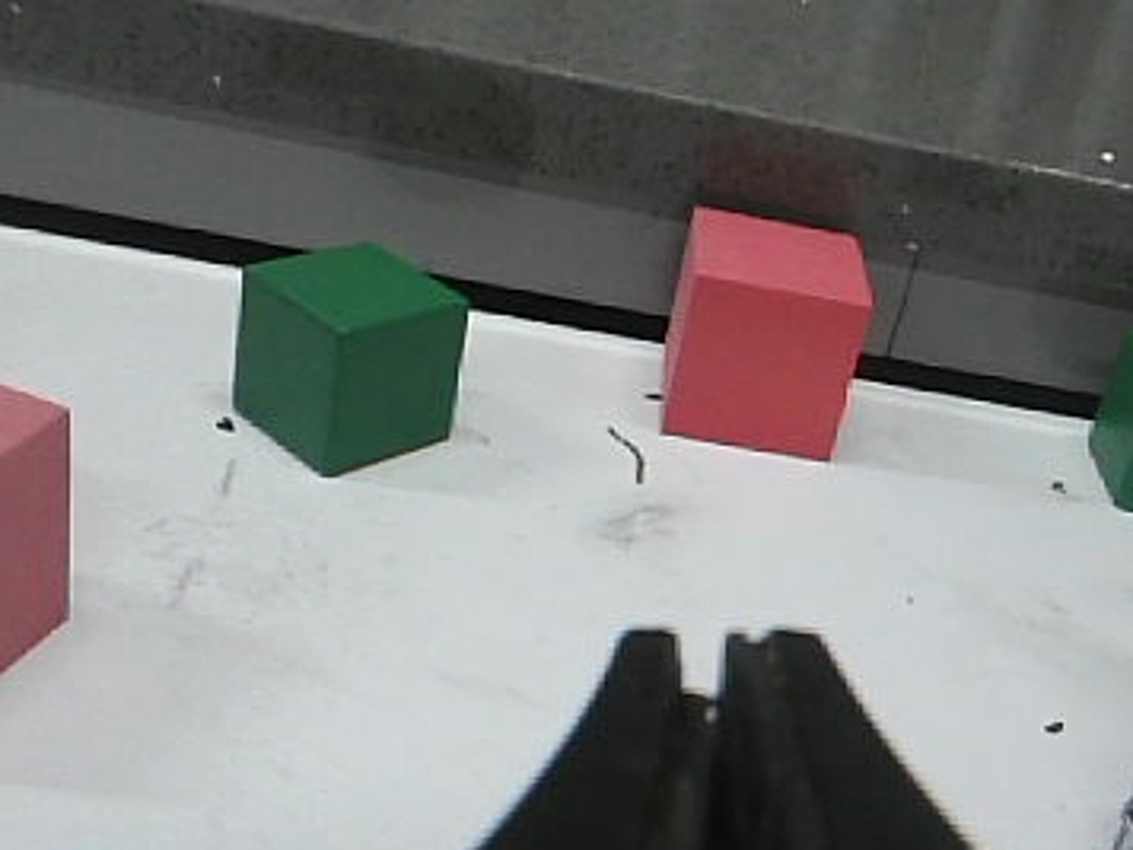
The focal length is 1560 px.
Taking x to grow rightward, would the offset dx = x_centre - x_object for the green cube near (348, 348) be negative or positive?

positive

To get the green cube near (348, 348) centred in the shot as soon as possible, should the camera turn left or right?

left

